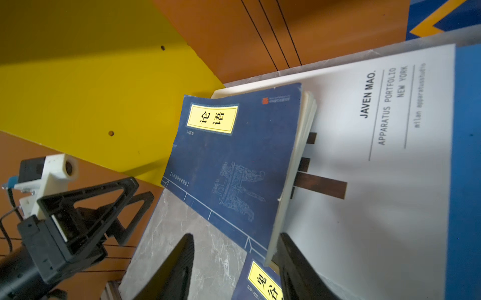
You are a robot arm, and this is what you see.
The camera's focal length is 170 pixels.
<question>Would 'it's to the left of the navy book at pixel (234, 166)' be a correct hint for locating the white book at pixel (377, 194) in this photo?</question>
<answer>no</answer>
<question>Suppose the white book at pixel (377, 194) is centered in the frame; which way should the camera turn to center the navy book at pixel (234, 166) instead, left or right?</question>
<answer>left</answer>
